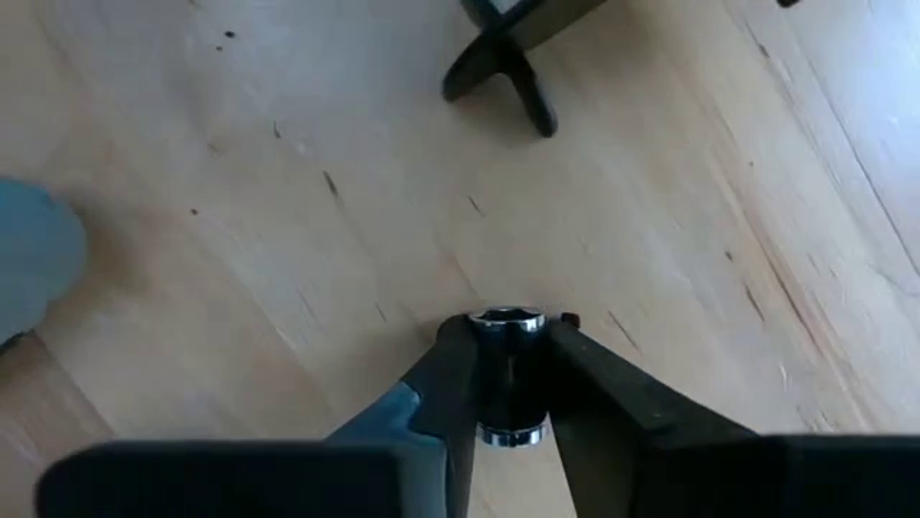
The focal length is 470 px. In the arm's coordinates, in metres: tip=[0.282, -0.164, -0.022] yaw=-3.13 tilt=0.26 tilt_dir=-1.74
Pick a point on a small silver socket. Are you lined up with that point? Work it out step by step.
Small silver socket: pixel (503, 373)
Going straight down, the gripper lands at: (513, 338)
Gap right in the picture ≈ -0.004 m
Gap up in the picture ≈ -0.002 m
Picture right, in the arm's axes = (cos(yaw), sin(yaw)) = (cos(-3.13), sin(-3.13)) = (-1.000, -0.012)
Picture up, in the arm's axes = (-sin(yaw), cos(yaw)) = (0.012, -1.000)
Move = gap right * picture right + gap up * picture up = -0.004 * (-1.000, -0.012) + (-0.002) * (0.012, -1.000) = (0.004, 0.002) m
Goal = tip + move = (0.282, -0.164) + (0.004, 0.002) = (0.286, -0.162) m
Length of the move = sqrt(0.004^2 + 0.002^2) = 0.004 m
Lined up (within 0.02 m)? 0.004 < 0.02, so yes
